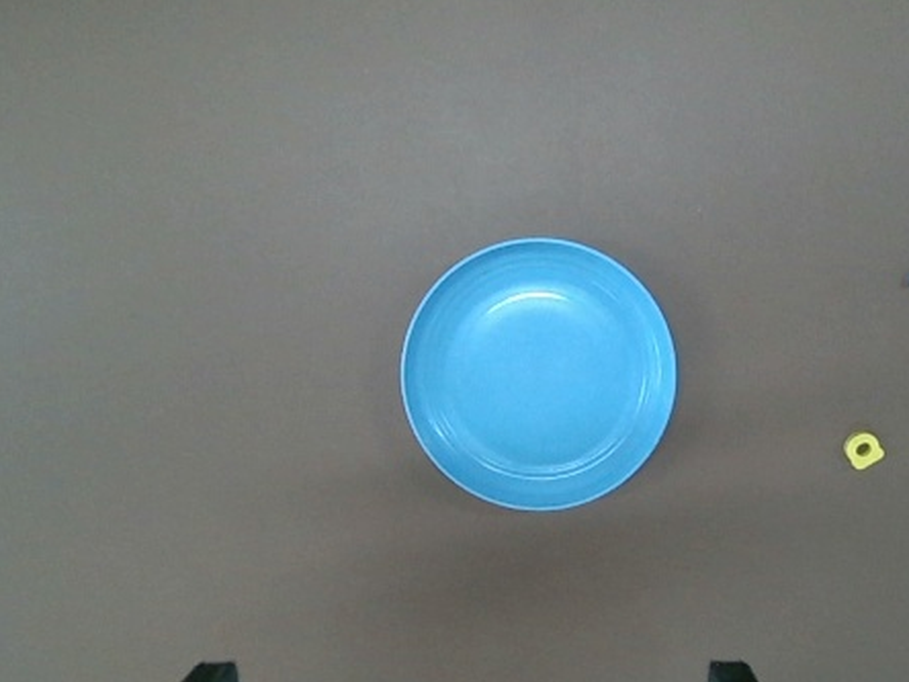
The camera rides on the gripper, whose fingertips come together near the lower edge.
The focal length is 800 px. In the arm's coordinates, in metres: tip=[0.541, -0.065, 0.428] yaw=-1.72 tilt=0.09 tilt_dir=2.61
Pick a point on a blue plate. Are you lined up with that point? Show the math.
Blue plate: pixel (541, 351)
Going straight down, the gripper lands at: (531, 364)
Error right in the image ≈ 0.008 m
Error up in the image ≈ 0.009 m
Image right, in the arm's axes = (cos(yaw), sin(yaw)) = (cos(-1.72), sin(-1.72)) = (-0.149, -0.989)
Image up, in the arm's axes = (-sin(yaw), cos(yaw)) = (0.989, -0.149)
Move = error right * image right + error up * image up = 0.008 * (-0.149, -0.989) + 0.009 * (0.989, -0.149) = (0.008, -0.009) m
New position = tip + move = (0.541, -0.065) + (0.008, -0.009) = (0.549, -0.074) m
Distance to move = sqrt(0.008^2 + (-0.009)^2) = 0.012 m
Lined up (within 0.02 m)? 0.012 < 0.02, so yes
